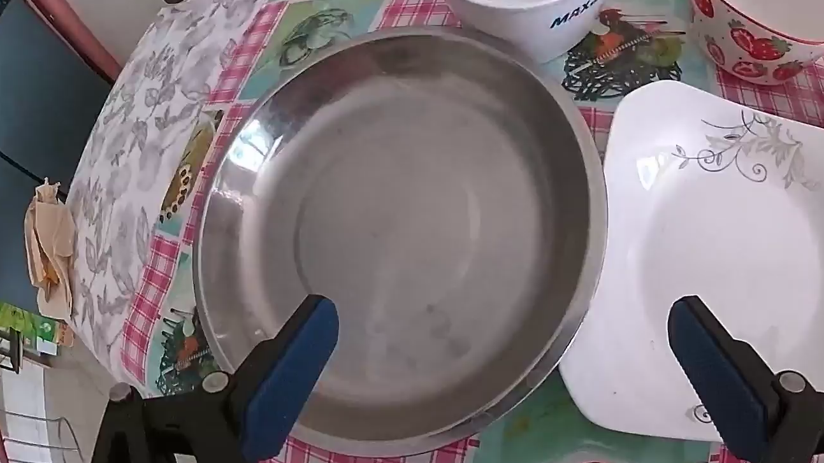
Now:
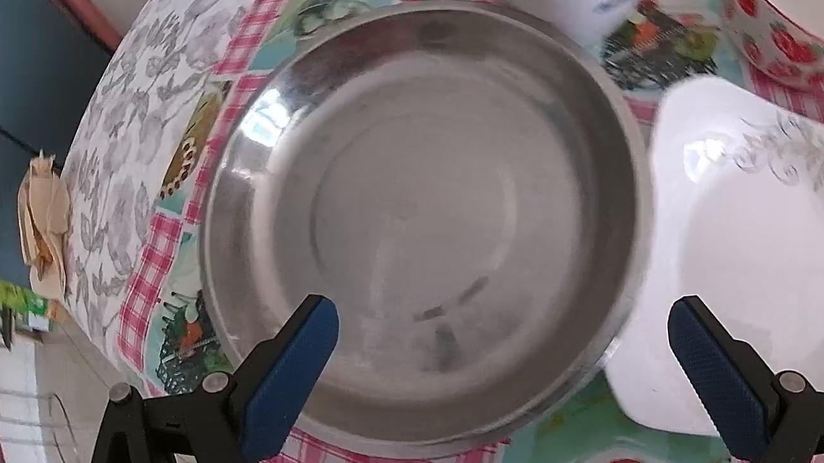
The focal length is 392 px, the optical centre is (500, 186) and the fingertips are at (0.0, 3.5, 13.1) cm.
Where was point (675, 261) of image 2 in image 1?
[634, 265]
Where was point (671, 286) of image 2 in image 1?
[631, 291]
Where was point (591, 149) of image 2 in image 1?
[547, 161]
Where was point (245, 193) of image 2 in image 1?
[234, 215]
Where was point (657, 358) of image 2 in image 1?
[617, 361]
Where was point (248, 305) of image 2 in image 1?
[238, 318]
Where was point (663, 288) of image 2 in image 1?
[622, 292]
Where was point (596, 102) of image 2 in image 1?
[552, 115]
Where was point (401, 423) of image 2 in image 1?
[376, 425]
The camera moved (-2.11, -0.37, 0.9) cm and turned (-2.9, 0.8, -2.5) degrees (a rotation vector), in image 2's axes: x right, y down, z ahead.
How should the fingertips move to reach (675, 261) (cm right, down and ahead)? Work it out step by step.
Match in image 1: (634, 265)
Lens distortion: too large to triangulate
Depth ≈ 16.7 cm
Right of the camera ≈ 8.1 cm
Down from the camera ≈ 3.5 cm
Offset = (right, down, depth) - fingertips = (8.1, 3.5, 16.7) - (0.0, 3.5, 13.1) = (8.1, 0.0, 3.6) cm
Between the fingers? no
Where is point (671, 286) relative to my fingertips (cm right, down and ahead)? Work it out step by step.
Match in image 1: (631, 291)
Lens distortion: too large to triangulate
Depth ≈ 16.2 cm
Right of the camera ≈ 7.8 cm
Down from the camera ≈ 4.5 cm
Offset = (right, down, depth) - fingertips = (7.8, 4.5, 16.2) - (0.0, 3.5, 13.1) = (7.8, 1.0, 3.1) cm
Between the fingers? no
